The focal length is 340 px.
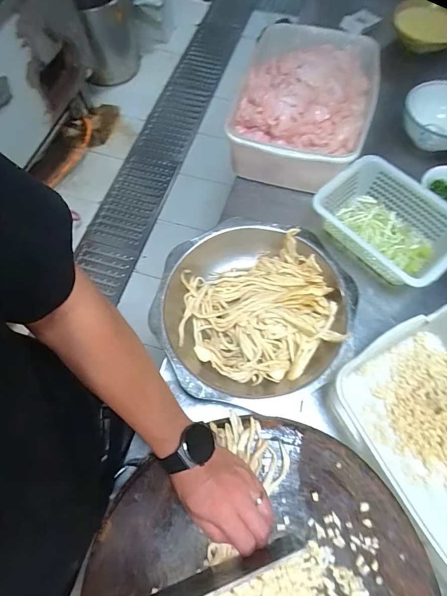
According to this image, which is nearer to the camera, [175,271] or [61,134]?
[175,271]

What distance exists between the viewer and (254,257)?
0.656 m

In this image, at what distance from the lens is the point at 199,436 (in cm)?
41.7

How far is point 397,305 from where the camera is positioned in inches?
26.57

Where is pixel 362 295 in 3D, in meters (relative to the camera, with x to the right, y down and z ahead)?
(0.260, -0.004, 0.636)

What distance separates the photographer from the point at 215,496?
380mm

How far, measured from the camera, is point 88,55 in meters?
1.475

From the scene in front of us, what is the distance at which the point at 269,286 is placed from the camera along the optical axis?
24.31 inches

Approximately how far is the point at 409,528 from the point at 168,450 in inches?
12.49

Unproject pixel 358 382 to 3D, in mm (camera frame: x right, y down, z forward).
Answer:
(227, 143, 573)

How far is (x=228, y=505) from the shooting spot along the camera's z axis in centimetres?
37.6

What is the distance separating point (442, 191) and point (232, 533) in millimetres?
756

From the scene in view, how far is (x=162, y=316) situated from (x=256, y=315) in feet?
0.524

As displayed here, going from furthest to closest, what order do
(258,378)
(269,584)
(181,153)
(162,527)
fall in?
(181,153), (258,378), (162,527), (269,584)

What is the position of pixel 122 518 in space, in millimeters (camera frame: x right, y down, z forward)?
(-129, 281, 432)

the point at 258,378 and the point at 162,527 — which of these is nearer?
the point at 162,527

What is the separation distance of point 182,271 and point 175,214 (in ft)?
3.439

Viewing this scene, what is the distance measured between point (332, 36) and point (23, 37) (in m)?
1.020

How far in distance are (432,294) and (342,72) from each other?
1.706 feet

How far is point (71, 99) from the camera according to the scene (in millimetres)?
1580

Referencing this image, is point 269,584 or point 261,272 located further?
point 261,272

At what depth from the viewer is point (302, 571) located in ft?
1.313

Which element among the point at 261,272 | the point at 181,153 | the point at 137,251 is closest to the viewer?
the point at 261,272
